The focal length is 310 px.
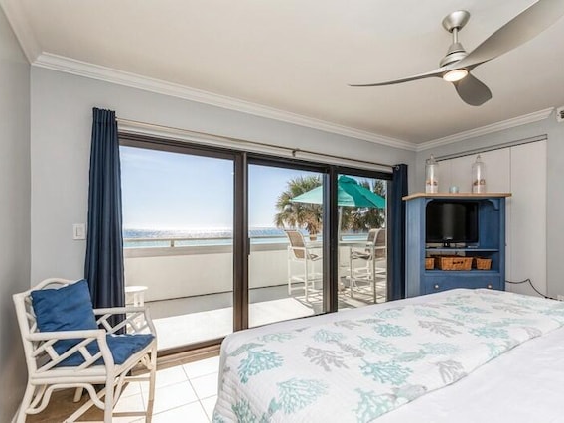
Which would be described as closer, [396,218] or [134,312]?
[134,312]

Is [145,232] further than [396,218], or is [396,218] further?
[396,218]

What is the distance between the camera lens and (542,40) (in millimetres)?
1924

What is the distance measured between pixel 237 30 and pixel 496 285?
11.4 ft

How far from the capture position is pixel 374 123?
3.60 m

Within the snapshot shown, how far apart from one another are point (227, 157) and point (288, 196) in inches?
33.0

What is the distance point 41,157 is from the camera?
2.26 meters

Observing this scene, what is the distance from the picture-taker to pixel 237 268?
307 centimetres

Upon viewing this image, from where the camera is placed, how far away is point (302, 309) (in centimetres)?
370

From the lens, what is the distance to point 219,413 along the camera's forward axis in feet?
3.85

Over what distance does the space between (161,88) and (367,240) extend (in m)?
2.96

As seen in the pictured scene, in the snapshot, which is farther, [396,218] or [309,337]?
[396,218]

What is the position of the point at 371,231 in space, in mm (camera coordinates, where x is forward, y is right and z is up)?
(4124, 1208, -273)

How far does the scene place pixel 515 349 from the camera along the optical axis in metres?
1.20

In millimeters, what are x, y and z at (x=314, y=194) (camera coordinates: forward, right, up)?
(3709, 390, 207)

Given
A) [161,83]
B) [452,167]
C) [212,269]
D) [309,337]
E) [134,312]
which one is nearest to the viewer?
[309,337]

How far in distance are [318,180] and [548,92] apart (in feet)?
7.57

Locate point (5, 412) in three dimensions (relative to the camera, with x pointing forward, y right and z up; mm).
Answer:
(1742, -1484, -1082)

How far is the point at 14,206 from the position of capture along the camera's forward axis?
189cm

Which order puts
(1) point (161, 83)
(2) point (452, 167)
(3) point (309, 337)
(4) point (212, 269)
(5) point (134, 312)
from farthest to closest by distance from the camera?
(2) point (452, 167)
(4) point (212, 269)
(1) point (161, 83)
(5) point (134, 312)
(3) point (309, 337)

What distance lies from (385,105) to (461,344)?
2454mm

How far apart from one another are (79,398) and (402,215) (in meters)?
3.75

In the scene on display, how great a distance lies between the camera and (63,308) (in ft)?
5.99
